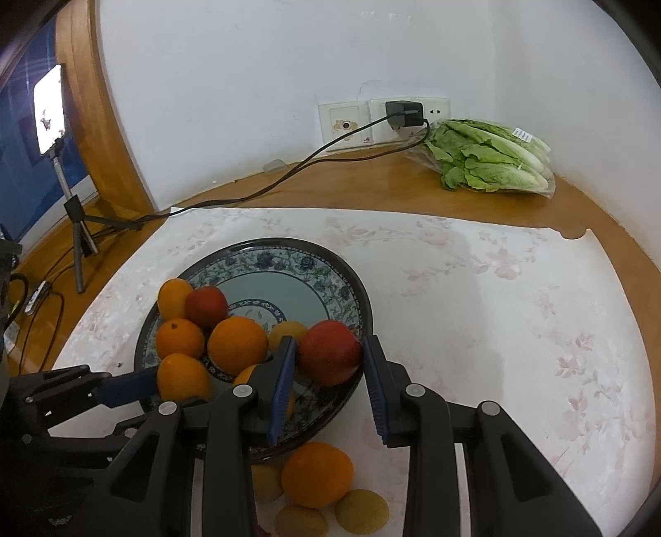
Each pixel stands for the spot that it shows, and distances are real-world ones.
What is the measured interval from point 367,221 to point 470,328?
0.148 metres

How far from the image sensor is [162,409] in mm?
62

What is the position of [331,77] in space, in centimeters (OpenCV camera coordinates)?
(0.2, -32.9, 32.3)

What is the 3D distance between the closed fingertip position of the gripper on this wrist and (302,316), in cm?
4.8

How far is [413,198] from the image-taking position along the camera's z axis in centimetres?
27.9

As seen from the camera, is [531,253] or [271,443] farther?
[531,253]

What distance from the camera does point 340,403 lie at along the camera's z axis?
0.370 feet

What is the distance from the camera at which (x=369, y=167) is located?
13.91 inches

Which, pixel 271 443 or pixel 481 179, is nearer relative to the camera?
pixel 271 443

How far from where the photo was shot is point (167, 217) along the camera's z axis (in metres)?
0.355

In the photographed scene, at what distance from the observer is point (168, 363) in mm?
117

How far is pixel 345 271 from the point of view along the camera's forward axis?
0.579 feet

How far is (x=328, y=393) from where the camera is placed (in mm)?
123

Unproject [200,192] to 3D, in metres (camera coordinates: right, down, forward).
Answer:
(-0.231, -0.153, 0.394)

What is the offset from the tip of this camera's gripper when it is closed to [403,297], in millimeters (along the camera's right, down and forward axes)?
(51, -23, 47)

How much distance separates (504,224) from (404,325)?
0.178m

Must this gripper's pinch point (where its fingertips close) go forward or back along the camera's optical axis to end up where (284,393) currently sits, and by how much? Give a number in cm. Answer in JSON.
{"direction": "back", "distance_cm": 4.4}

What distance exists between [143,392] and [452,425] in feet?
0.533

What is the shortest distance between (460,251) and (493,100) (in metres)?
0.490

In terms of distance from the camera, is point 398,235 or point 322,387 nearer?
point 322,387

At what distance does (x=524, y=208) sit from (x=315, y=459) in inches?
13.35

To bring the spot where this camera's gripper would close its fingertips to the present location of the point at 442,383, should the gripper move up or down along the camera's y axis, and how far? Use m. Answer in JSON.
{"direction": "down", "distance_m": 0.025}

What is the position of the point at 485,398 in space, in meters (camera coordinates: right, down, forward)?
(0.090, 0.069, 0.116)

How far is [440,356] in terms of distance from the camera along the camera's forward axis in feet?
0.462

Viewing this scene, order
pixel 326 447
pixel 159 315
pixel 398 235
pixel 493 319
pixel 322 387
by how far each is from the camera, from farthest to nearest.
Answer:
1. pixel 398 235
2. pixel 159 315
3. pixel 493 319
4. pixel 322 387
5. pixel 326 447

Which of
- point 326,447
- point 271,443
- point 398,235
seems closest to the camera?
point 271,443

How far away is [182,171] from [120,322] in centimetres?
28.6
